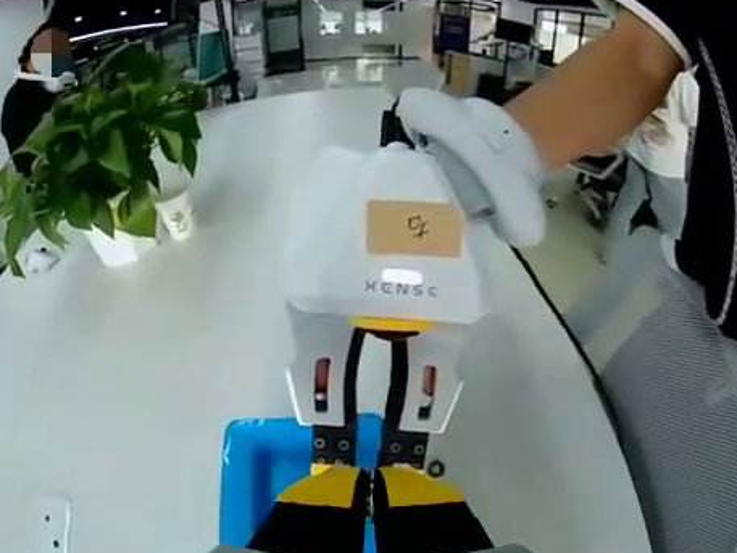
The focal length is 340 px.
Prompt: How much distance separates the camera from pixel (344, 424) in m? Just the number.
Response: 0.153

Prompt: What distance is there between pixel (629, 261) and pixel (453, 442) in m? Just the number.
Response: 0.273

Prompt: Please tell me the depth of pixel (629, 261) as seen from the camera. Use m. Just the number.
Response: 0.296

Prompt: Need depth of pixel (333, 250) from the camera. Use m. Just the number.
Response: 0.091

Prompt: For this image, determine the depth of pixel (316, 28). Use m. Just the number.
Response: 4.634

